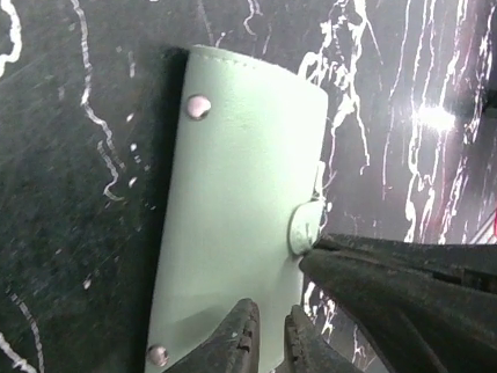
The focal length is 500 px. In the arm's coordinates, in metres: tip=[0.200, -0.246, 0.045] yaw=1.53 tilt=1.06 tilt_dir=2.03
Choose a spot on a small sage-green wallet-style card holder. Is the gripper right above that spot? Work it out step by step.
Small sage-green wallet-style card holder: pixel (247, 203)
Spot straight below the gripper: (269, 311)
Error right in the image ~ 0.007 m, ignoring height (the point only appears left of the landing spot because of the viewpoint)
Error up in the image ~ 0.029 m
Image right, in the arm's axes = (cos(yaw), sin(yaw)) = (cos(1.53), sin(1.53)) = (0.041, 0.999)
Image up, in the arm's axes = (-sin(yaw), cos(yaw)) = (-0.999, 0.041)
Move = error right * image right + error up * image up = 0.007 * (0.041, 0.999) + 0.029 * (-0.999, 0.041) = (-0.029, 0.008) m
New position = tip + move = (0.200, -0.246) + (-0.029, 0.008) = (0.171, -0.238) m
Length of the move = sqrt((-0.029)**2 + 0.008**2) = 0.030 m
Lined up (within 0.02 m)? 0.030 >= 0.02, so no
